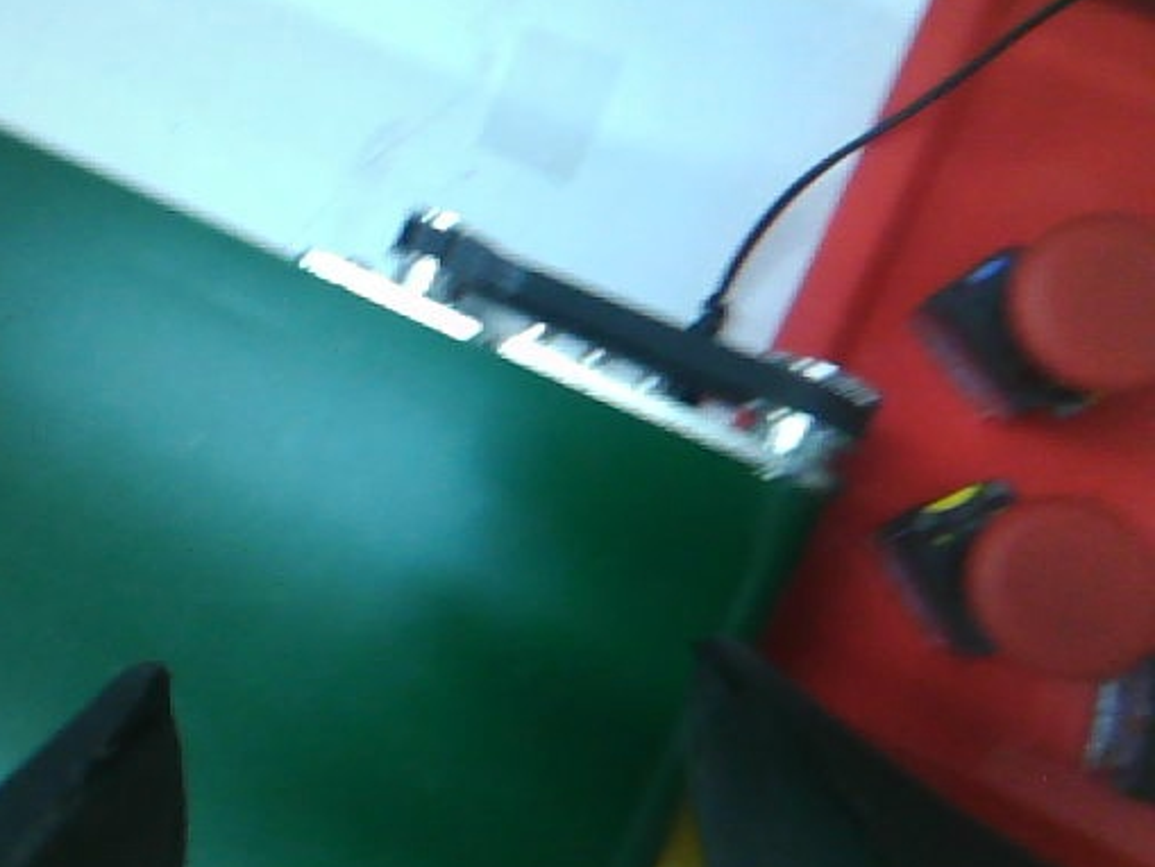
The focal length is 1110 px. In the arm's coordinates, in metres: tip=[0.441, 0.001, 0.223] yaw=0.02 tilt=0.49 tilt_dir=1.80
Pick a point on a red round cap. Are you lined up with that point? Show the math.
Red round cap: pixel (1056, 573)
Where the gripper would land: (504, 650)
Offset right in the image: about 0.110 m
Offset up in the image: about 0.014 m
Image right, in the arm's axes = (cos(yaw), sin(yaw)) = (cos(0.02), sin(0.02)) = (1.000, 0.020)
Image up, in the arm's axes = (-sin(yaw), cos(yaw)) = (-0.020, 1.000)
Move = offset right * image right + offset up * image up = 0.110 * (1.000, 0.020) + 0.014 * (-0.020, 1.000) = (0.110, 0.016) m
New position = tip + move = (0.441, 0.001) + (0.110, 0.016) = (0.551, 0.017) m
Length of the move = sqrt(0.110^2 + 0.016^2) = 0.111 m
Lined up (within 0.02 m)? 0.111 >= 0.02, so no
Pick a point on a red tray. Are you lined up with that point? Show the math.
Red tray: pixel (1047, 141)
Where the gripper would land: (504, 650)
Offset right in the image: about 0.147 m
Offset up in the image: about 0.127 m
Image right, in the arm's axes = (cos(yaw), sin(yaw)) = (cos(0.02), sin(0.02)) = (1.000, 0.020)
Image up, in the arm's axes = (-sin(yaw), cos(yaw)) = (-0.020, 1.000)
Move = offset right * image right + offset up * image up = 0.147 * (1.000, 0.020) + 0.127 * (-0.020, 1.000) = (0.144, 0.130) m
New position = tip + move = (0.441, 0.001) + (0.144, 0.130) = (0.585, 0.131) m
Length of the move = sqrt(0.144^2 + 0.130^2) = 0.194 m
Lined up (within 0.02 m)? 0.194 >= 0.02, so no
